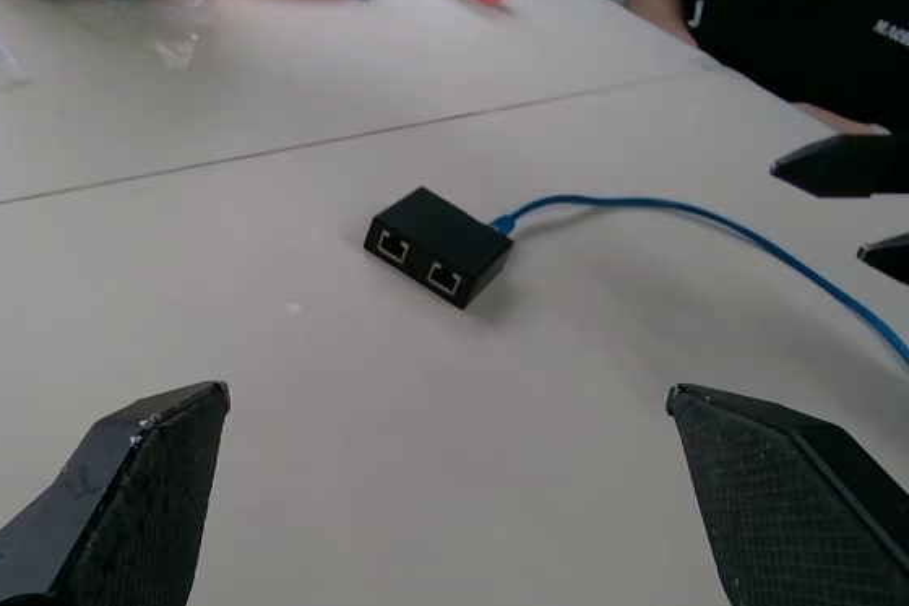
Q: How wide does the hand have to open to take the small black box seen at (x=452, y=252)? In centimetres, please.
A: ~5.7 centimetres.
